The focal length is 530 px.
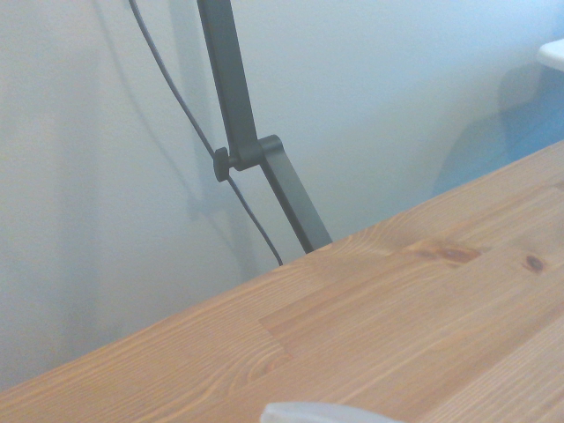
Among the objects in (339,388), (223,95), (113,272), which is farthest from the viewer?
(113,272)

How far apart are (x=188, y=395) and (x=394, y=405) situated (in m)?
0.136

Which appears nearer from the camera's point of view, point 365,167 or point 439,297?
point 439,297

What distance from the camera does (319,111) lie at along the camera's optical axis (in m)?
0.851

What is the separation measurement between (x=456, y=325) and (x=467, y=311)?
0.020 meters

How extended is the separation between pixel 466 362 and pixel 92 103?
1.687 ft

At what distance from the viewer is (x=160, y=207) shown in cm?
77.7

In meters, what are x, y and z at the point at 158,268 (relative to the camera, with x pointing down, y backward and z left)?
(0.088, -0.826, 0.191)

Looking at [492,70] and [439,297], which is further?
[492,70]

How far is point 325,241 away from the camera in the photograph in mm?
633

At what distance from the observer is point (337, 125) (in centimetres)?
88.7

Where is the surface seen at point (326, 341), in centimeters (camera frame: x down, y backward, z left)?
(9.7, -39.9, -3.3)

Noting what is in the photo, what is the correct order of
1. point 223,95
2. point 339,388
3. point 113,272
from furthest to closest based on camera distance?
point 113,272, point 223,95, point 339,388

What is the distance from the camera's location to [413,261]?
48.0cm

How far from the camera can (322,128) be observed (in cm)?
87.2

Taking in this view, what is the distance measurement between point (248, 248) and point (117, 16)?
1.394 ft

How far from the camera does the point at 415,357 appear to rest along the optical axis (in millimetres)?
382

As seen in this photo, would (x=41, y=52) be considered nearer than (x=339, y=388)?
No

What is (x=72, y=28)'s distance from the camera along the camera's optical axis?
606mm

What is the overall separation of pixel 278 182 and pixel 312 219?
2.39 inches

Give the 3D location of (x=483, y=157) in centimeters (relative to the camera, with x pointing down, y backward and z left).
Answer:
(-11.6, -114.7, -42.9)

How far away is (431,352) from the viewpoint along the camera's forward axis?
387mm

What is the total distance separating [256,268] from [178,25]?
438 mm
